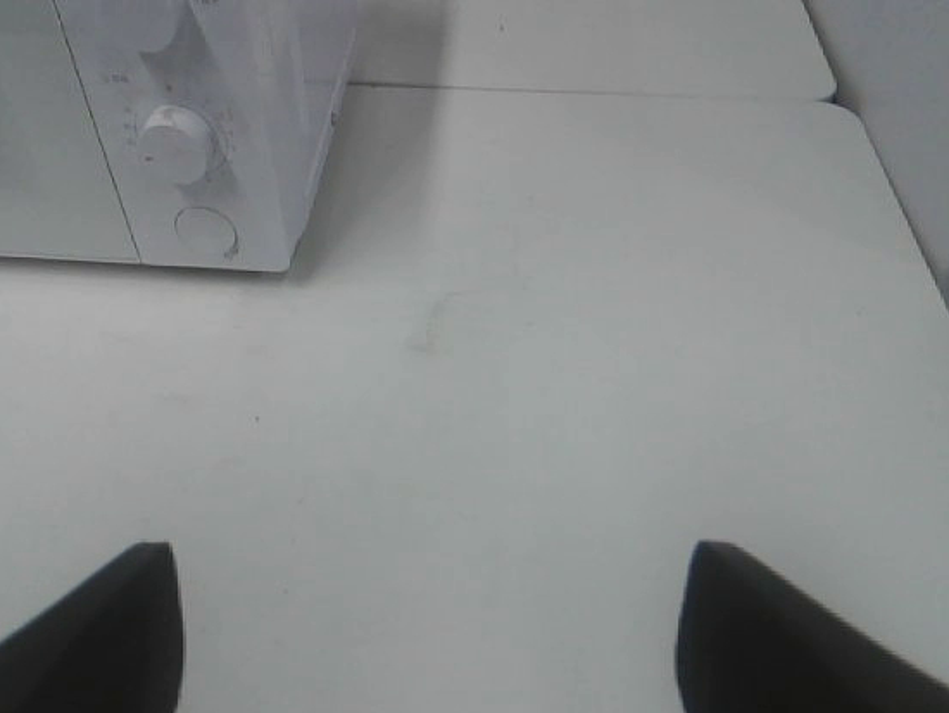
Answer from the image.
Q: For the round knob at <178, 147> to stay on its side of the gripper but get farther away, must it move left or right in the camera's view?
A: Left.
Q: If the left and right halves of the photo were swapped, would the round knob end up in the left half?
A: No.
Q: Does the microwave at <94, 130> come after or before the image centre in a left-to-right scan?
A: Before.
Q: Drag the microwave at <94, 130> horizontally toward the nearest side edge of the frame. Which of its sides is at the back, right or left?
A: Right.
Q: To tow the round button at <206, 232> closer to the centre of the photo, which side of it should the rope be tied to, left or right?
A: Right.
